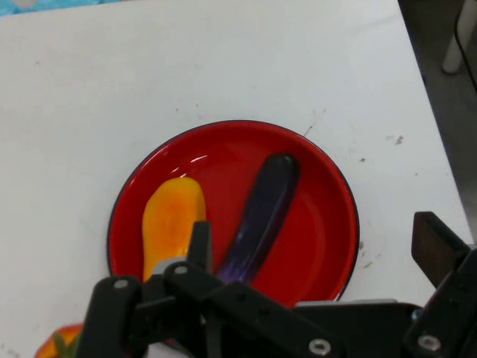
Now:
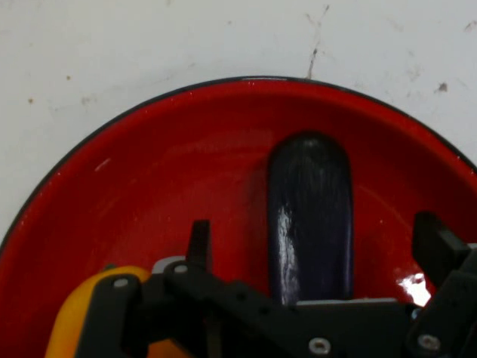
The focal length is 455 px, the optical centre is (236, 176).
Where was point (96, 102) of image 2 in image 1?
[204, 118]
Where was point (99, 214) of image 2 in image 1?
[188, 162]
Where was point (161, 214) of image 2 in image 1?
[214, 171]
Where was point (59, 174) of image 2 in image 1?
[180, 137]
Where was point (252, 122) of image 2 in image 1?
[267, 145]
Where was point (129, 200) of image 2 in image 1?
[202, 161]
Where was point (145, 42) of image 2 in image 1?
[236, 100]
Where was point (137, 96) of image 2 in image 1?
[223, 121]
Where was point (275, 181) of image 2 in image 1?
[264, 166]
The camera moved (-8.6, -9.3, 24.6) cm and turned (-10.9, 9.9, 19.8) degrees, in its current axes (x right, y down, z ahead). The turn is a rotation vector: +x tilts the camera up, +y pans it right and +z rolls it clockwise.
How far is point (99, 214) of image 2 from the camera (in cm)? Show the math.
Match in image 1: (188, 162)
Lens distortion: small
Corrected for the turn = (188, 162) rotated by (10.9, -9.9, -19.8) degrees = (88, 106)
Parallax in y = 106 − 214 = -108 px
Pixels from centre = 106 − 176 = -70 px
Depth = (focal length × move down − pixels from centre × move ahead) / parallax = (455 × (-9.3) − (-70) × 24.6) / (-108) = (-4231.5 − (-1722)) / (-108) = -2509.5 / (-108) = 23.2 cm
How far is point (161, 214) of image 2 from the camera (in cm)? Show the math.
Match in image 1: (214, 171)
Lens distortion: small
Corrected for the turn = (214, 171) rotated by (10.9, -9.9, -19.8) degrees = (118, 106)
Parallax in y = 106 − 214 = -108 px
Pixels from centre = 106 − 176 = -70 px
Depth = (focal length × move down − pixels from centre × move ahead) / parallax = (455 × (-9.3) − (-70) × 24.6) / (-108) = (-4231.5 − (-1722)) / (-108) = -2509.5 / (-108) = 23.2 cm
